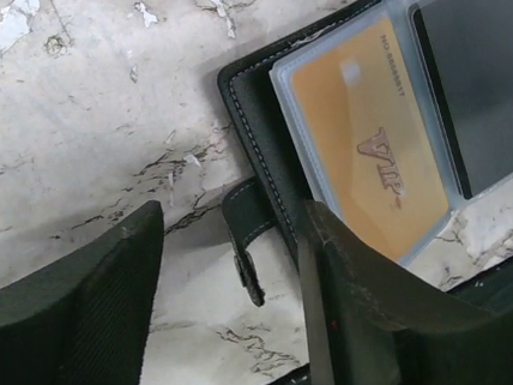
right or left: where does the gold credit card have to go to get to the card holder at (263, 203)?
(A) right (B) left
=> (B)
Which way does the gold credit card have to go in the picture to reach the card holder at (263, 203)? Up or down?
(A) up (B) down
=> (B)
Suppose the gripper extends 0.01 meters forward. Do the fingertips end up beyond the point level with the card holder at (263, 203)?
(A) Yes (B) No
=> (B)
In the direction the gripper is pointing, would moving 0.03 meters leave the fingertips short of the gold credit card?
(A) Yes (B) No
=> (A)
